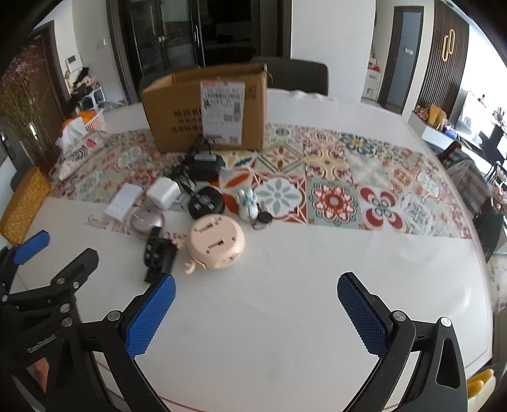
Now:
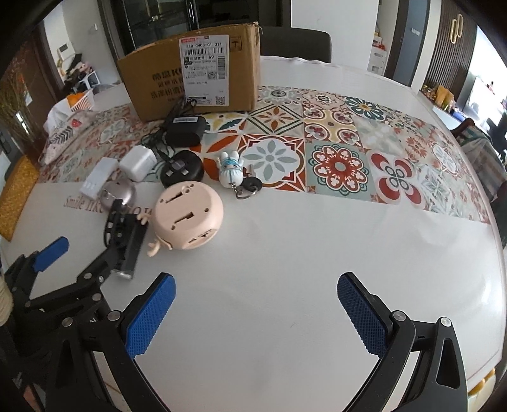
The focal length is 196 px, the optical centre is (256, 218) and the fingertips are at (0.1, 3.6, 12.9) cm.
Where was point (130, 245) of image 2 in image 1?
[165, 264]
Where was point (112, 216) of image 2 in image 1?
[152, 240]
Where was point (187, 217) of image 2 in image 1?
[218, 244]
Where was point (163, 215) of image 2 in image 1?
[198, 242]
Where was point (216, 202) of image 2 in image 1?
[239, 232]
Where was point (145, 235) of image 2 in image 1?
[177, 256]
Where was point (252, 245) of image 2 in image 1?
[266, 265]
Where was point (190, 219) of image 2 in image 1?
[221, 245]
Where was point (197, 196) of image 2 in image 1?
[225, 228]
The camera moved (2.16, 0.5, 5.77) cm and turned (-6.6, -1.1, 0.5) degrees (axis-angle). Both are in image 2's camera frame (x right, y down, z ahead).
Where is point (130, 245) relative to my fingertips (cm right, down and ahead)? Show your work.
Match in image 1: (165, 264)
Lens distortion: too large to triangulate
Estimated depth ≈ 16.8 cm
Right of the camera ≈ -12.8 cm
Down from the camera ≈ 2.8 cm
Offset = (right, down, depth) - fingertips = (-12.8, 2.8, 16.8) - (0.1, 3.6, 12.9) = (-12.9, -0.8, 3.9) cm
If I closed now, would that point be between the fingertips? no
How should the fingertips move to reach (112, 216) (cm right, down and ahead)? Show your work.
Match in image 1: (152, 240)
Lens distortion: too large to triangulate
Estimated depth ≈ 15.6 cm
Right of the camera ≈ -14.3 cm
Down from the camera ≈ -0.2 cm
Offset = (right, down, depth) - fingertips = (-14.3, -0.2, 15.6) - (0.1, 3.6, 12.9) = (-14.4, -3.8, 2.7) cm
If I closed now, would that point be between the fingertips? no
